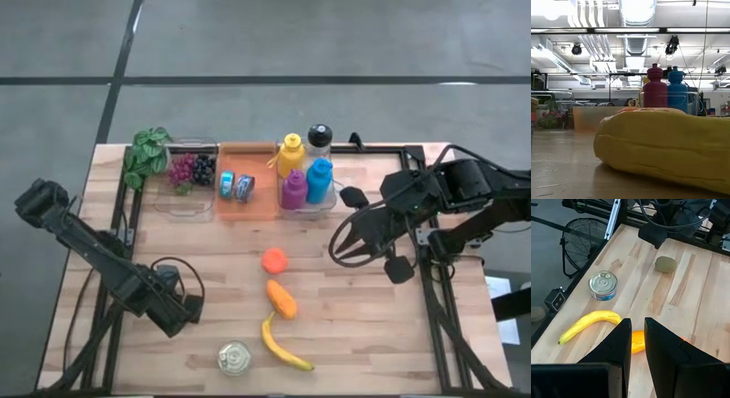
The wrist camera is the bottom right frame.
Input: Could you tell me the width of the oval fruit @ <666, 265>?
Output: 54 mm.
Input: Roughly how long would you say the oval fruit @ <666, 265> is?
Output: 77 mm.
